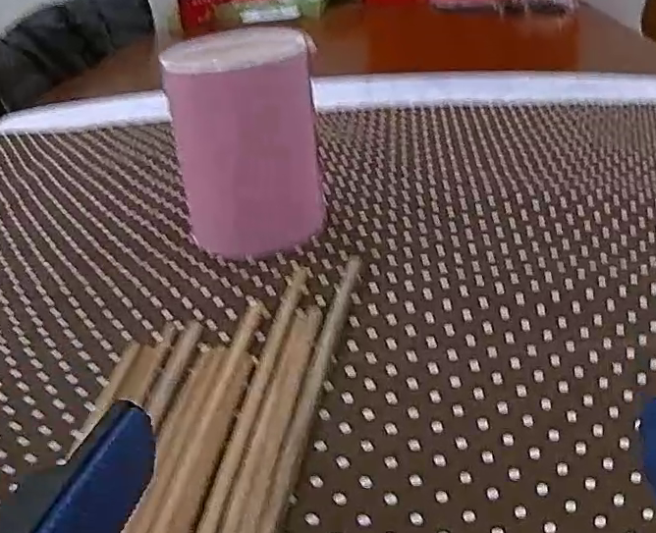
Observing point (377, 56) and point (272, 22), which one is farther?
point (272, 22)

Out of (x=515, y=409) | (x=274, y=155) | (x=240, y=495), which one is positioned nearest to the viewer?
(x=240, y=495)

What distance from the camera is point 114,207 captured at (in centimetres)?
41.1

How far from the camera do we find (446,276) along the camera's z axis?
302mm

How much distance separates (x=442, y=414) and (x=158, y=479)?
110 mm

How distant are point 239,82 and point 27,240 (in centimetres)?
20.4

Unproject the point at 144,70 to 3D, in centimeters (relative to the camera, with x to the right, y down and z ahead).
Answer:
(-25.2, -25.9, 76.4)

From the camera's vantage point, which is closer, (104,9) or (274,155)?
(274,155)

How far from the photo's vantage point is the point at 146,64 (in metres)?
0.80

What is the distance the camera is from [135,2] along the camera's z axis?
1.07m

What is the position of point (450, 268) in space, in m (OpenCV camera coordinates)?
(0.062, 0.001, 0.307)

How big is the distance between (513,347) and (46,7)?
986mm

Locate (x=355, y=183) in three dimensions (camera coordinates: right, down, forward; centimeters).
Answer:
(1.8, -5.6, 40.2)

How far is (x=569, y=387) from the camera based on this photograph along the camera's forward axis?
229 mm

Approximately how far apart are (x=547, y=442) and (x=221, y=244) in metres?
0.21

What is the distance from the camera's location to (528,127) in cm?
45.7

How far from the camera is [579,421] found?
211 millimetres

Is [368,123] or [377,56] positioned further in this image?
[377,56]

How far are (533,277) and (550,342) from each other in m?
0.05

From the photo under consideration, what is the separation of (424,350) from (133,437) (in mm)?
170

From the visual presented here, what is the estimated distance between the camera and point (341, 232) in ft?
1.15

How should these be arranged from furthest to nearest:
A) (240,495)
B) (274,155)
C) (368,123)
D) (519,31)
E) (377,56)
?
1. (519,31)
2. (377,56)
3. (368,123)
4. (274,155)
5. (240,495)

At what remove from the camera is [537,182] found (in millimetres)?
375
